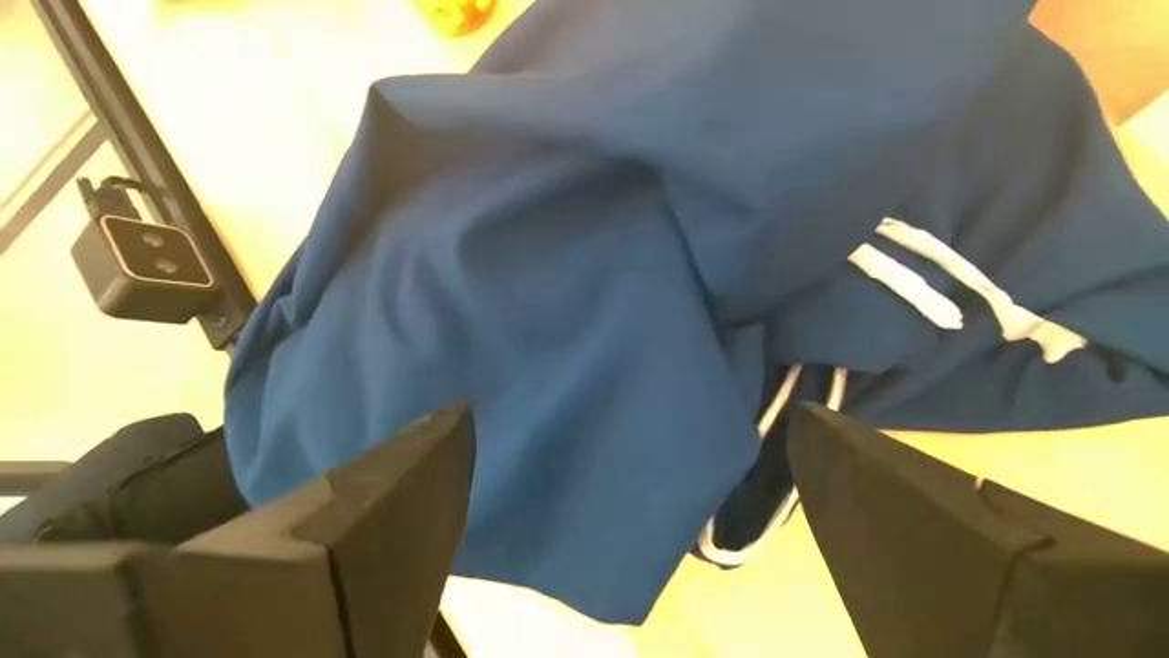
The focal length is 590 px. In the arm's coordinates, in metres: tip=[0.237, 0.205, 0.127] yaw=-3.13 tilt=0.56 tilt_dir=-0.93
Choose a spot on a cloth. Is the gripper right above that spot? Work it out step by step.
Cloth: at (603, 207)
Going straight down, the gripper lands at: (672, 420)
Error right in the picture ≈ -0.014 m
Error up in the picture ≈ 0.050 m
Picture right, in the arm's axes = (cos(yaw), sin(yaw)) = (cos(-3.13), sin(-3.13)) = (-1.000, -0.012)
Picture up, in the arm's axes = (-sin(yaw), cos(yaw)) = (0.012, -1.000)
Move = error right × picture right + error up × picture up = -0.014 × (-1.000, -0.012) + 0.050 × (0.012, -1.000) = (0.015, -0.050) m
Target = tip + move = (0.237, 0.205) + (0.015, -0.050) = (0.252, 0.155) m
Length of the move = √(0.015² + (-0.050)²) = 0.052 m
Lined up (within 0.02 m)? 0.052 ≥ 0.02, so no
